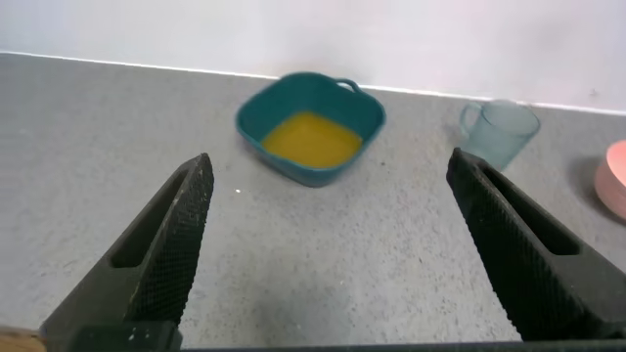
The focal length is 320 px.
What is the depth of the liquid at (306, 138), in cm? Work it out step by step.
True span ≈ 15.4 cm
Edges: (277, 127), (353, 156)
Span in pixels = sqrt((353 - 277)^2 + (156 - 127)^2) = 81 px
Depth = focal length * true span / span in pixels = 320 * 15.4 / 81 = 60.8 cm
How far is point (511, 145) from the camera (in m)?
0.463
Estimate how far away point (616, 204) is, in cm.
46.2
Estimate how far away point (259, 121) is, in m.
0.558
